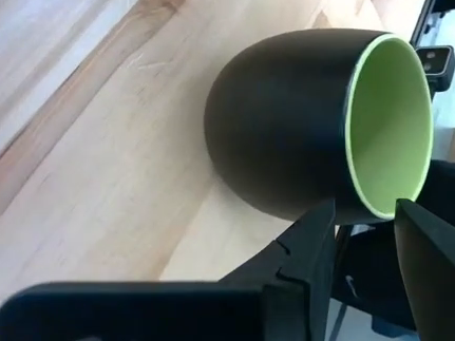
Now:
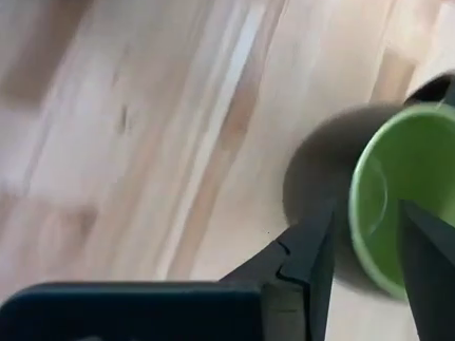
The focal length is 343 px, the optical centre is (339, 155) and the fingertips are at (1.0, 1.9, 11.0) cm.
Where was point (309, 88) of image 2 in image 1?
[249, 8]
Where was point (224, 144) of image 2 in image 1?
[145, 13]
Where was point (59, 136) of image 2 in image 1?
out of view
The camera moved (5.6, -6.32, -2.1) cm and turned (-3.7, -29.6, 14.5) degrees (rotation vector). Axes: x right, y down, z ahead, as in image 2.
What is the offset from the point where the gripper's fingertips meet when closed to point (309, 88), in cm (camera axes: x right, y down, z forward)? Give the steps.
Same point in image 1: (249, 8)
Lens distortion: small
Corrected for the turn = (249, 8) rotated by (3.7, 29.6, -14.5) degrees = (391, -10)
Disparity in y = -10 − 88 = -98 px
Pixels from centre = -10 − 155 = -165 px
Depth = (focal length × move down − pixels from centre × move ahead) / disparity = (343 × (-6.32) − (-165) × (-2.1)) / (-98) = (-2167.76 − 346.5) / (-98) = -2514.26 / (-98) = 25.7 cm
Right of the camera = (x − centre x) × depth / focal length = (309 − 339) × 25.7 / 343 = -2.2 cm
Down from the camera = (y − centre y) × depth / focal length = (88 − 155) × 25.7 / 343 = -5.0 cm
From the fingertips = (right, down, depth) − fingertips = (-2.2, -5.0, 25.7) − (1.0, 1.9, 11.0) = (-3.2, -6.9, 14.7) cm
Between the fingers? no
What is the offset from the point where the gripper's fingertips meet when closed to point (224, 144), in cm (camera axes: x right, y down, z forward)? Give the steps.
Same point in image 1: (145, 13)
Lens distortion: small
Corrected for the turn = (145, 13) rotated by (3.7, 29.6, -14.5) degrees = (309, 36)
Disparity in y = 36 − 144 = -108 px
Pixels from centre = 36 − 155 = -119 px
Depth = (focal length × move down − pixels from centre × move ahead) / disparity = (343 × (-6.32) − (-119) × (-2.1)) / (-108) = (-2167.76 − 249.9) / (-108) = -2417.66 / (-108) = 22.4 cm
Right of the camera = (x − centre x) × depth / focal length = (224 − 339) × 22.4 / 343 = -7.5 cm
Down from the camera = (y − centre y) × depth / focal length = (144 − 155) × 22.4 / 343 = -0.7 cm
From the fingertips = (right, down, depth) − fingertips = (-7.5, -0.7, 22.4) − (1.0, 1.9, 11.0) = (-8.5, -2.6, 11.4) cm
Between the fingers? no
